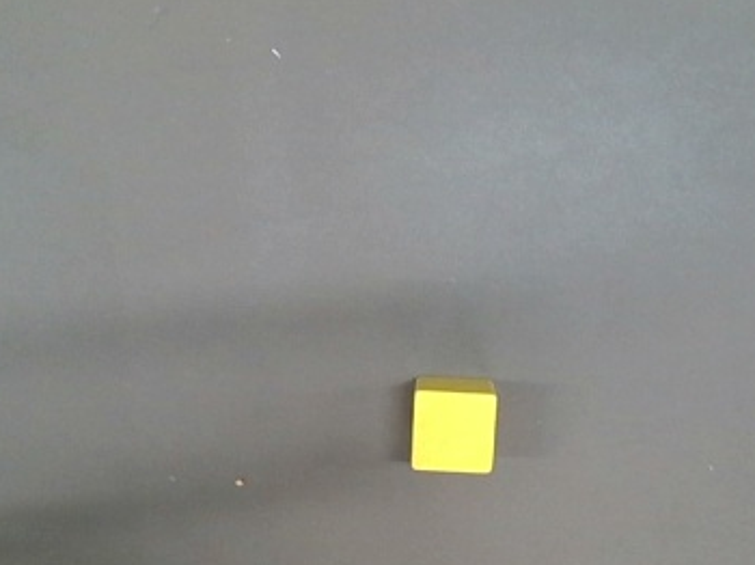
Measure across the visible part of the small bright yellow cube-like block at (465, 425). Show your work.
Real size ≈ 4.9 cm
Edges: (413, 425), (495, 425)
Size in pixels = 495 − 413 = 82 px
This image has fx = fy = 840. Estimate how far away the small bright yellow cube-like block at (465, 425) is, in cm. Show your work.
Distance = focal length × real size ÷ size in pixels = 840 × 4.9 ÷ 82 = 50.2 cm
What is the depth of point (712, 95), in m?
0.506
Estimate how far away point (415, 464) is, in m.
0.506
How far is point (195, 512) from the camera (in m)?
0.556
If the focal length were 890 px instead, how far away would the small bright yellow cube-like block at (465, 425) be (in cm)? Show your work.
Distance = focal length × real size ÷ size in pixels = 890 × 4.9 ÷ 82 = 53.2 cm
